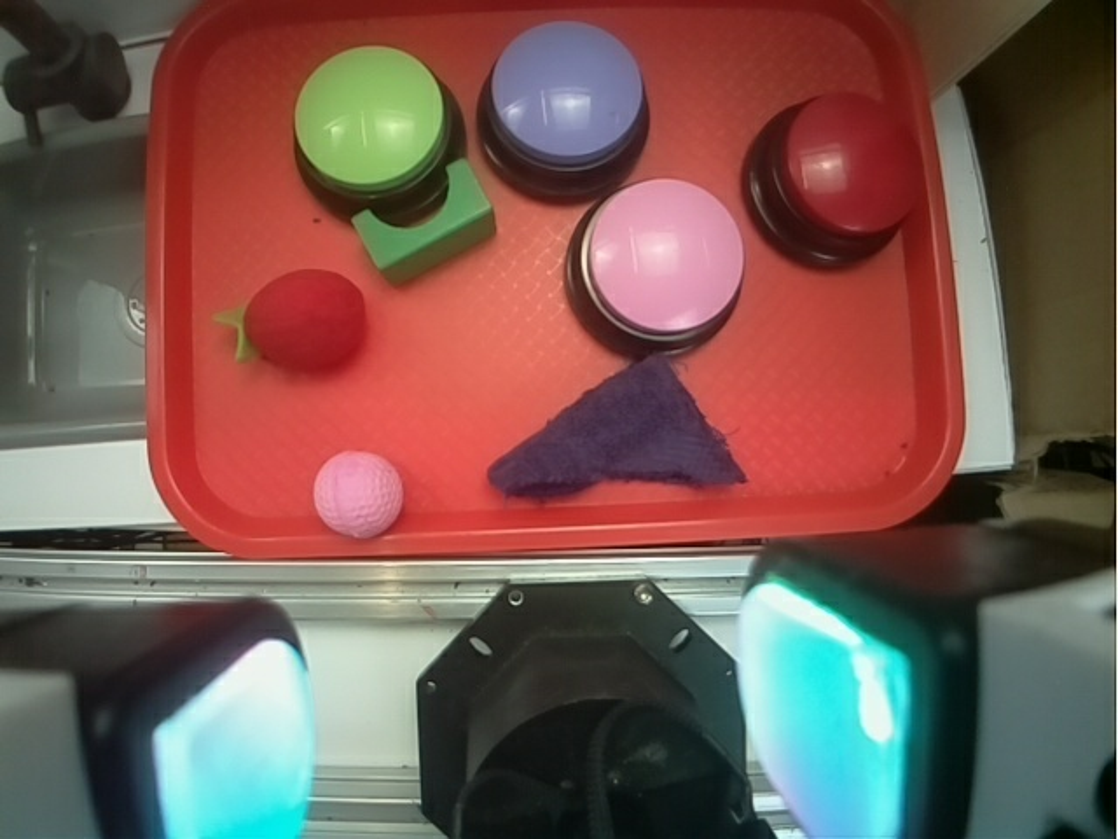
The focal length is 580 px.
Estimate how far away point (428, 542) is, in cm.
27.4
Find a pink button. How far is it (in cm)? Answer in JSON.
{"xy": [662, 261], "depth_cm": 26.4}
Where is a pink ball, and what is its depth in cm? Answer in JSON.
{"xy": [358, 492], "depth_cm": 25.8}
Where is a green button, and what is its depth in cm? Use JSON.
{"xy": [371, 114], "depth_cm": 26.0}
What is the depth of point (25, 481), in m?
0.294
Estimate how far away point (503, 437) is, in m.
0.289
